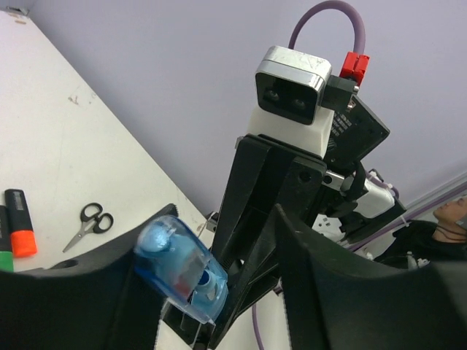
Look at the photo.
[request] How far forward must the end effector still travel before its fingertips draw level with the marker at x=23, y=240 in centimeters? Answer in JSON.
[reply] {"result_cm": 11.1}
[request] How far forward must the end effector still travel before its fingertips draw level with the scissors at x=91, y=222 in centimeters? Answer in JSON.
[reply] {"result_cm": 19.5}
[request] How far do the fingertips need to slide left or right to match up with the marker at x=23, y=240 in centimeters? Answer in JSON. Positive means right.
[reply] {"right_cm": -28.1}
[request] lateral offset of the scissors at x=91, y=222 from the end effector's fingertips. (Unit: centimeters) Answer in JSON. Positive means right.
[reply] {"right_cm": -25.0}
